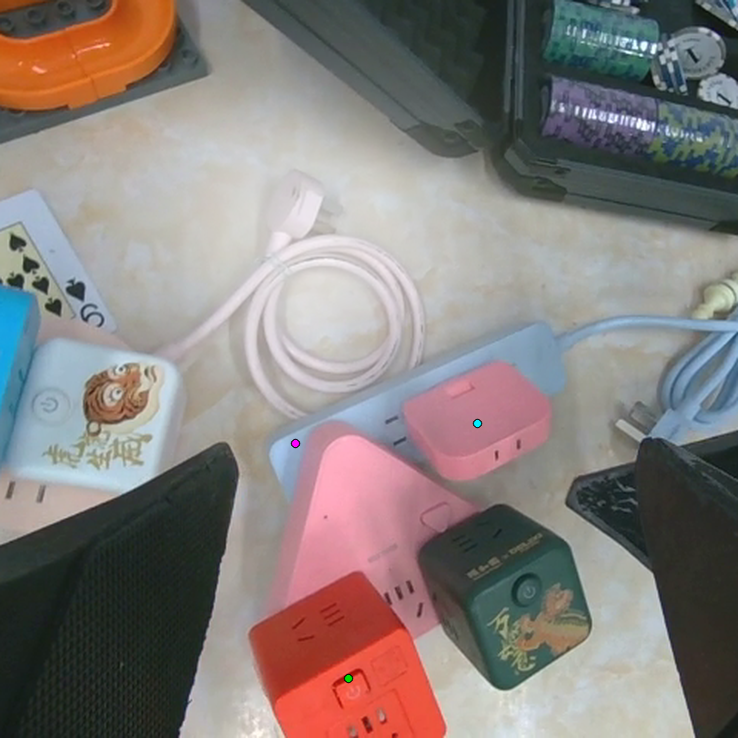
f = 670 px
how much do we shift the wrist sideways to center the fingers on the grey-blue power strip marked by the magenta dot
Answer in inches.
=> 2.8 inches left.
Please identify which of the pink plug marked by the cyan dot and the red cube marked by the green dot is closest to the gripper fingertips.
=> The red cube.
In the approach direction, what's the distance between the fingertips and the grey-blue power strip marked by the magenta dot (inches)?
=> ~4.0 inches.
